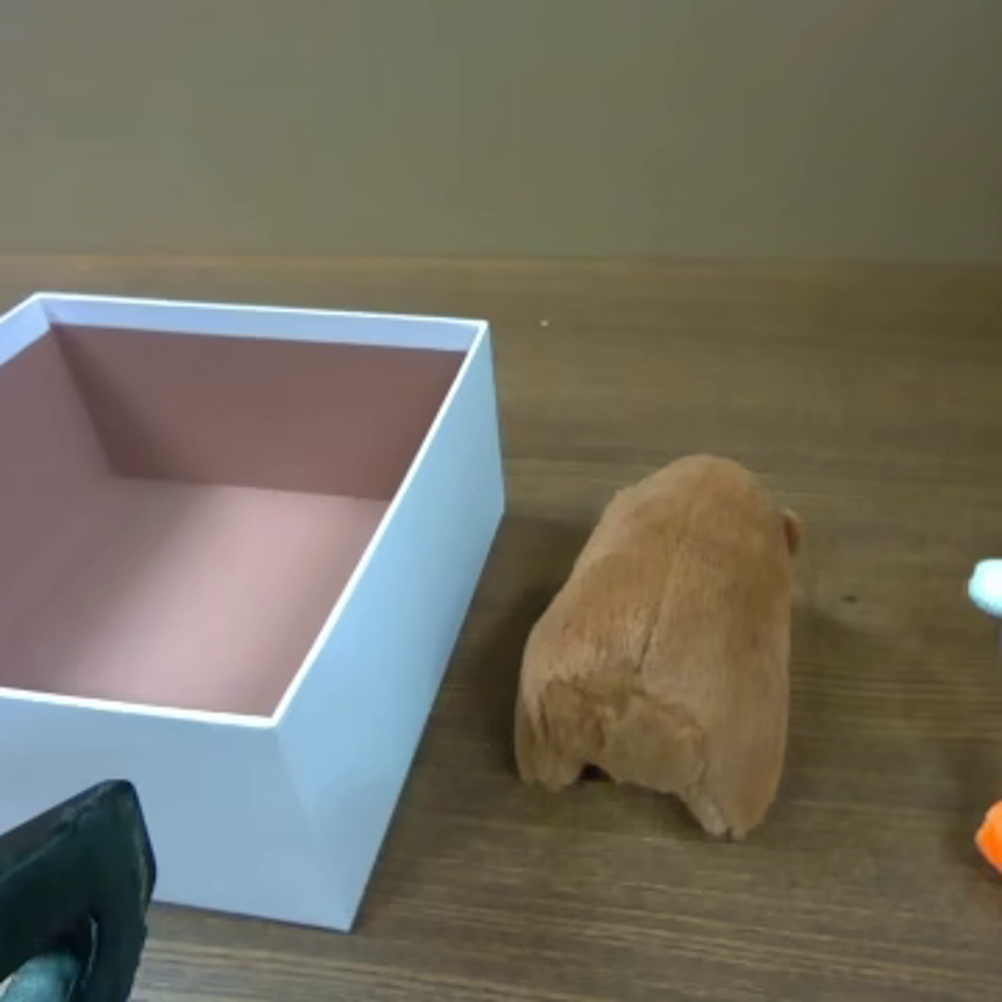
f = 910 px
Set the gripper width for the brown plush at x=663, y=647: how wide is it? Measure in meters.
0.076 meters
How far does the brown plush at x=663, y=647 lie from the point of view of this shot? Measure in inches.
9.5 inches
